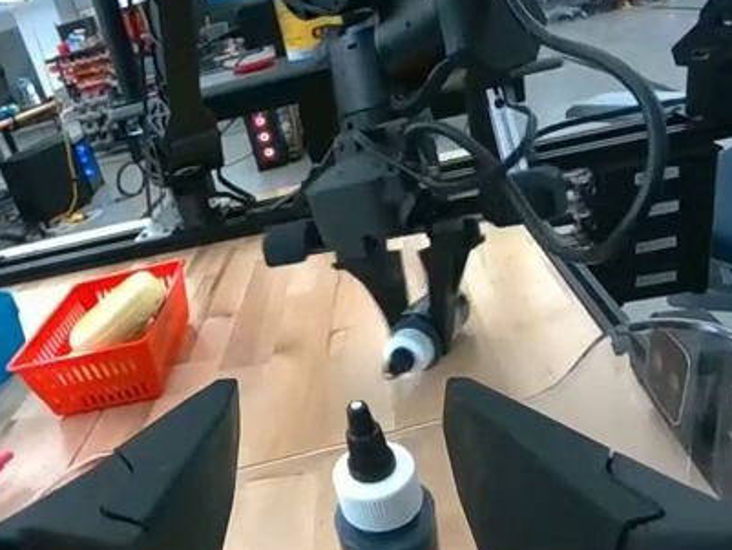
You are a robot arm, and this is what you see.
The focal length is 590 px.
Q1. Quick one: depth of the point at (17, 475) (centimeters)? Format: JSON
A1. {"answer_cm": 37.7}

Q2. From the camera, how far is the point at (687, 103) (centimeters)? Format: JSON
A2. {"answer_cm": 70.6}

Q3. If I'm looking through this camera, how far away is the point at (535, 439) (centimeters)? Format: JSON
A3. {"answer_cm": 8.2}

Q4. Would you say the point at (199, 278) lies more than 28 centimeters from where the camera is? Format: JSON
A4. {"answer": true}

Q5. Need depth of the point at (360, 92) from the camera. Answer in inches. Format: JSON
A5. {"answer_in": 13.6}

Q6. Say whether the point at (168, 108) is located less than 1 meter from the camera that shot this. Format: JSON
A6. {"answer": true}

